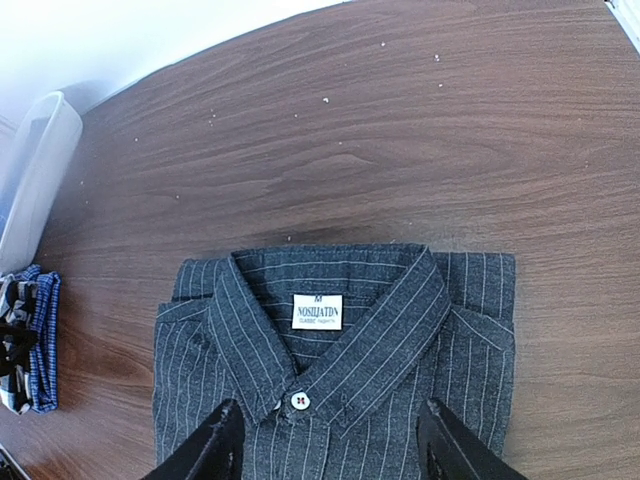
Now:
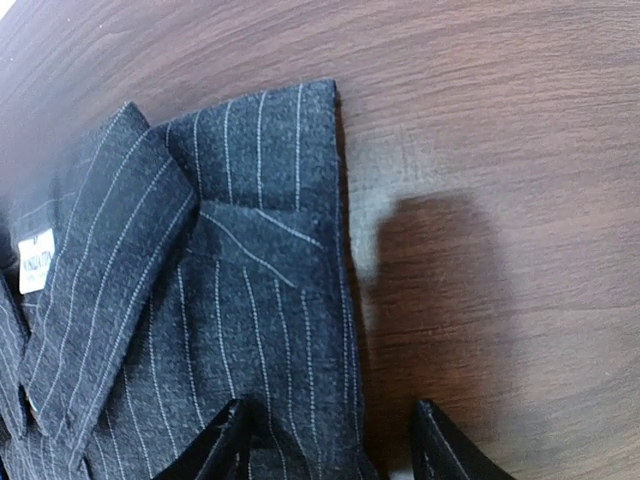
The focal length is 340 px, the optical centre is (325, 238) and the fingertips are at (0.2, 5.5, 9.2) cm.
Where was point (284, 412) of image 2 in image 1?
[477, 406]
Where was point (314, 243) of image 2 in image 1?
[512, 333]
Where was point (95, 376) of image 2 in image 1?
[381, 384]
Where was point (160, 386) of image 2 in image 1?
[416, 391]
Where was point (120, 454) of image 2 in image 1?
[371, 431]
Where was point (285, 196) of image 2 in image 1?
[494, 310]
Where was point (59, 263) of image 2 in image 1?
[371, 321]
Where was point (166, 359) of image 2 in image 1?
[424, 377]
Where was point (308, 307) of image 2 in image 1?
[505, 358]
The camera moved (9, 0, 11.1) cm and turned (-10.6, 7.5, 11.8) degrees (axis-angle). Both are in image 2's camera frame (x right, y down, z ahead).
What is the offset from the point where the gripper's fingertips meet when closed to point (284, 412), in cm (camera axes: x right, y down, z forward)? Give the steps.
Same point in image 1: (477, 406)
Lens distortion: too large to triangulate
Depth by eye ≈ 8.2 cm
Right of the camera ≈ -1.1 cm
Down from the camera ≈ 4.7 cm
Offset = (right, down, depth) - fingertips = (-1.1, 4.7, 8.2) - (0.2, 5.5, 9.2) = (-1.3, -0.8, -1.0) cm
Between the fingers? maybe
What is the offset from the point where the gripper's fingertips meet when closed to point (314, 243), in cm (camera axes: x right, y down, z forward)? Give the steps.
Same point in image 1: (512, 333)
Lens distortion: too large to triangulate
Depth by eye ≈ 7.4 cm
Right of the camera = (x - centre x) × depth / focal length = (314 - 325) × 7.4 / 340 = -0.2 cm
Down from the camera = (y - centre y) × depth / focal length = (243 - 238) × 7.4 / 340 = 0.1 cm
Offset = (right, down, depth) - fingertips = (-0.2, 0.1, 7.4) - (0.2, 5.5, 9.2) = (-0.4, -5.4, -1.8) cm
Between the fingers? no
